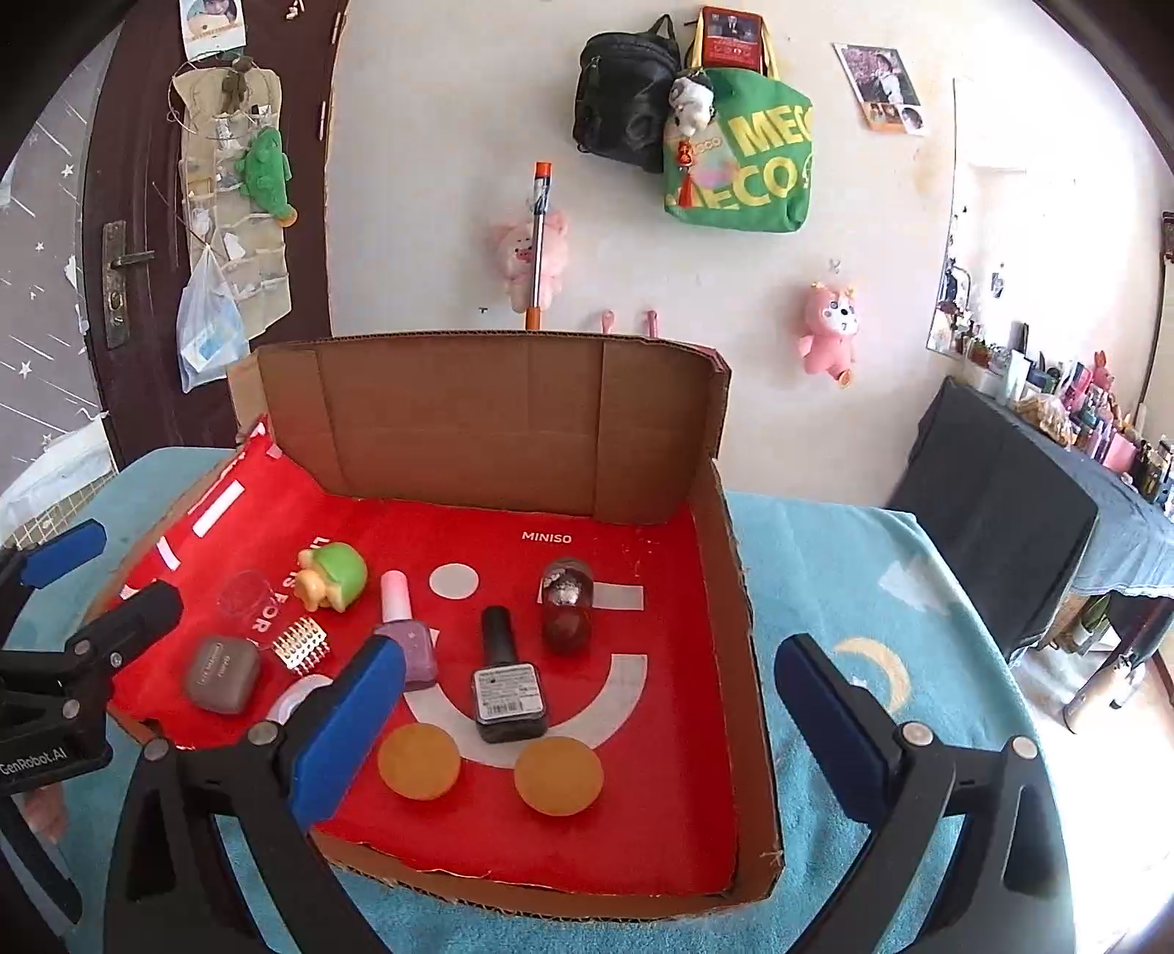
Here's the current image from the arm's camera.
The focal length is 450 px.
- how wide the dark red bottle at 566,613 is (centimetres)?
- The dark red bottle at 566,613: about 2.7 centimetres.
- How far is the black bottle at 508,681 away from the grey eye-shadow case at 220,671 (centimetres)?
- About 16.6 centimetres.
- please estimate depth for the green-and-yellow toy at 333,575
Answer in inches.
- Looks like 9.0 inches.
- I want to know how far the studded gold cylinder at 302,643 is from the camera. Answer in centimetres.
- It's roughly 19.5 centimetres from the lens.
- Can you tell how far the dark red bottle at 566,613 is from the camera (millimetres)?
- Around 234 millimetres.
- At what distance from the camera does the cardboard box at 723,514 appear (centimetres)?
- 21.9 centimetres from the camera.
